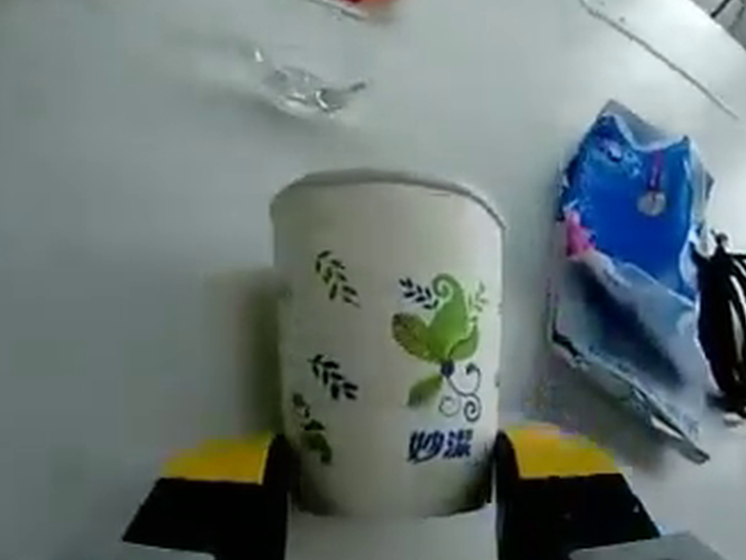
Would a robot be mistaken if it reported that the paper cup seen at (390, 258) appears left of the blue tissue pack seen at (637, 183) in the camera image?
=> no
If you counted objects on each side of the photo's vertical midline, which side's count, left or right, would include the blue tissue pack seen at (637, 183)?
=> right
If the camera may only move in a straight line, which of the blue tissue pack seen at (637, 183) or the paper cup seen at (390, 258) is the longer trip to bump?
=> the blue tissue pack
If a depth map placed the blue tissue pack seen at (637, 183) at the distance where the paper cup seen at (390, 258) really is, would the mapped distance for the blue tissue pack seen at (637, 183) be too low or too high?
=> too low
